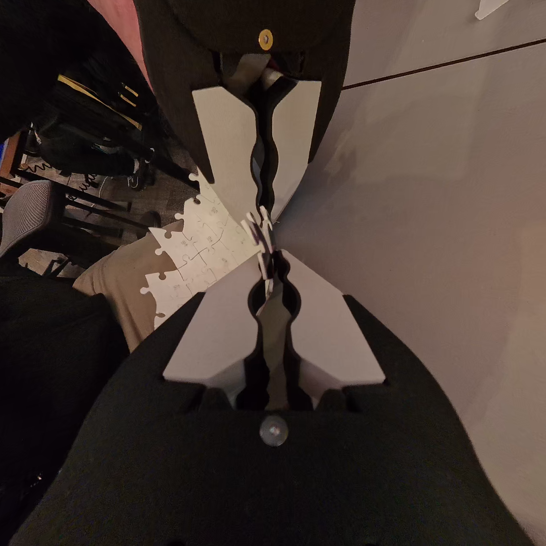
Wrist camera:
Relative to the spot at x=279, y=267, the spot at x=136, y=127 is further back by 0.993 m.
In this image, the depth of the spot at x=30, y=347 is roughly 0.215 m.
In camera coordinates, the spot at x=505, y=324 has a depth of 0.108 m.
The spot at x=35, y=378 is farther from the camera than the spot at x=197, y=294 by 0.113 m.
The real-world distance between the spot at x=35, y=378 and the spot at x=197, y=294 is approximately 0.231 m.
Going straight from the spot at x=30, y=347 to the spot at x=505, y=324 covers 0.357 m.
